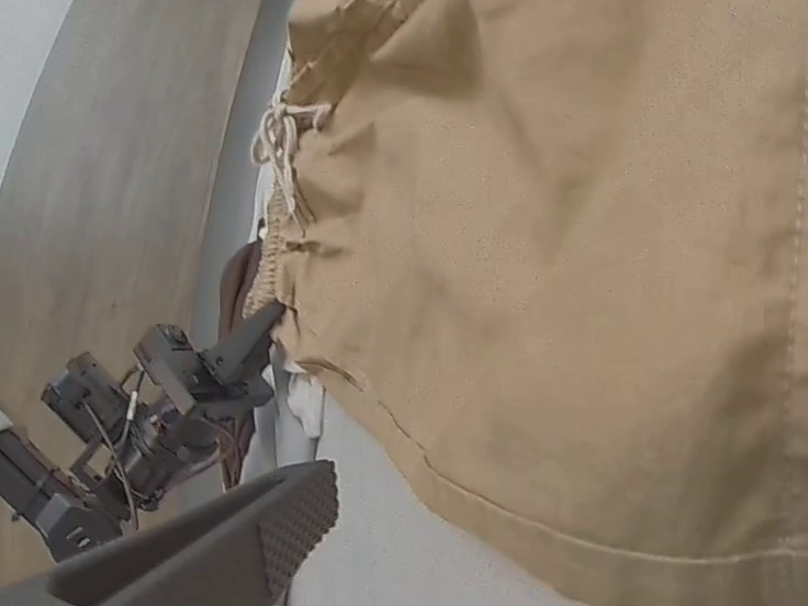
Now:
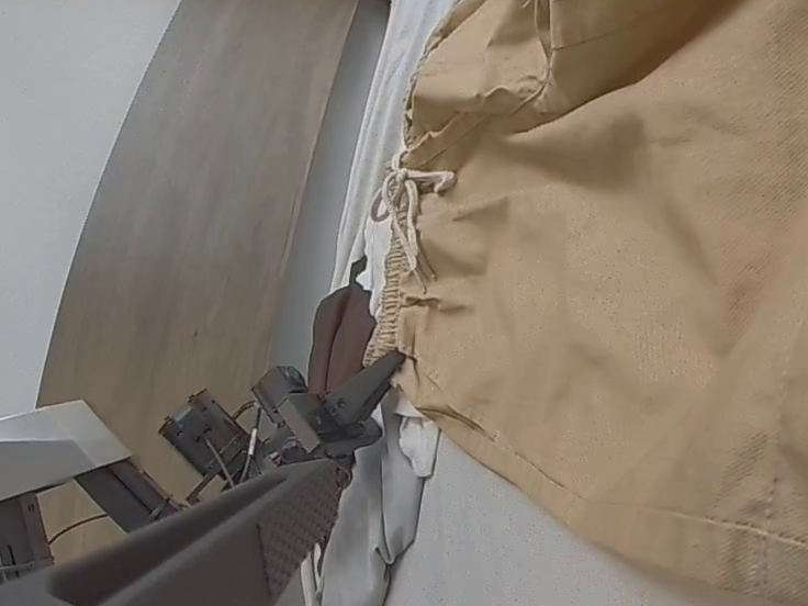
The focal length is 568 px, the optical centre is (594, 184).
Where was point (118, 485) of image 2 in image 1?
[0, 457]
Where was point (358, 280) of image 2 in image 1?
[259, 234]
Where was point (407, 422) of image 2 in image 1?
[295, 379]
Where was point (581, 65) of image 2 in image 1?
out of view
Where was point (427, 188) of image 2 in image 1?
[306, 124]
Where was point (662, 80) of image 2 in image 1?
out of view
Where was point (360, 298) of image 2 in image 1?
[258, 252]
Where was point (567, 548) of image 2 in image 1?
[421, 508]
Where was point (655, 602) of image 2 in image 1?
[498, 572]
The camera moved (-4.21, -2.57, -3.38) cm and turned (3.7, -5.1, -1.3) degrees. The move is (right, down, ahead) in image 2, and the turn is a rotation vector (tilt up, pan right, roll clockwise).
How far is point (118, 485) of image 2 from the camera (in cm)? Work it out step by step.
In image 1: (0, 457)
Lens distortion: too large to triangulate
Depth by eye ≈ 31.2 cm
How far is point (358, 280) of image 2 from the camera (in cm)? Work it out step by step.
In image 1: (259, 234)
Lens distortion: too large to triangulate
Depth by eye ≈ 64.8 cm
